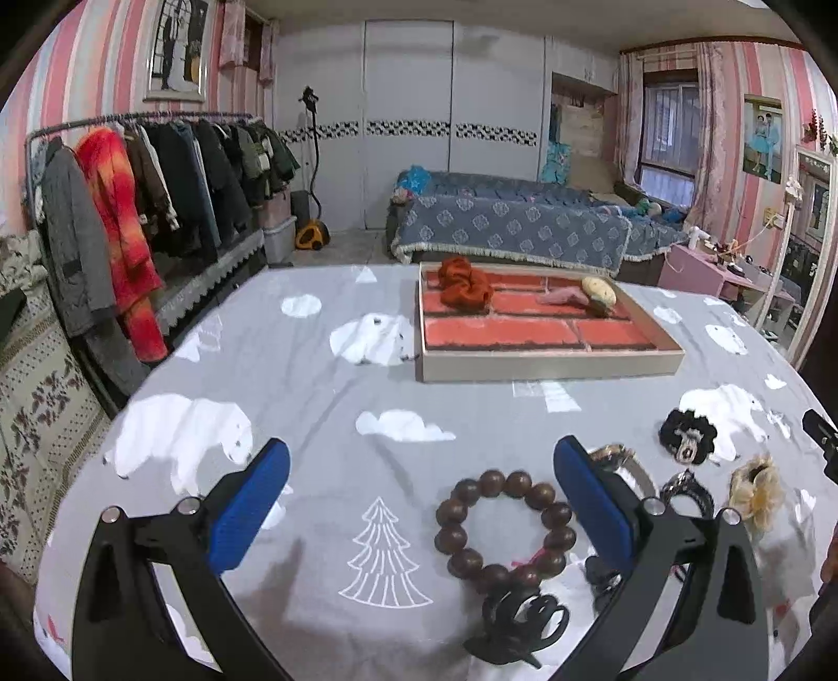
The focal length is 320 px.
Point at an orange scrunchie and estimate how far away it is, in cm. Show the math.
Pixel: (464, 287)
Endpoints: (438, 278), (493, 292)
Apparent size = sqrt((493 - 438)**2 + (292 - 278)**2) = 57 px
Real size ~ 8.2 cm
Depth = focal length * real size / apparent size = 320 * 8.2 / 57 = 46.0 cm
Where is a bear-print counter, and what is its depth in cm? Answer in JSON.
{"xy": [315, 367], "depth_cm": 33.0}
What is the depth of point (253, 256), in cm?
222.9
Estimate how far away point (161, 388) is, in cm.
27.5
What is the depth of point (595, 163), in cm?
299.2
